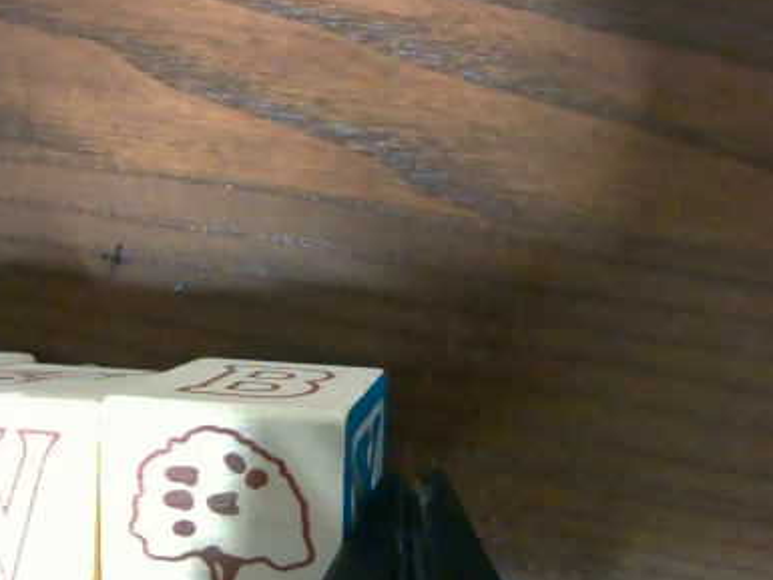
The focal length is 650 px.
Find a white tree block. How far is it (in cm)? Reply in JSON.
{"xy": [241, 440], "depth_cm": 7.7}
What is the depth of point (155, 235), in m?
0.113
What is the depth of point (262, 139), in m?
0.111
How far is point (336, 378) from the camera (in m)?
0.097
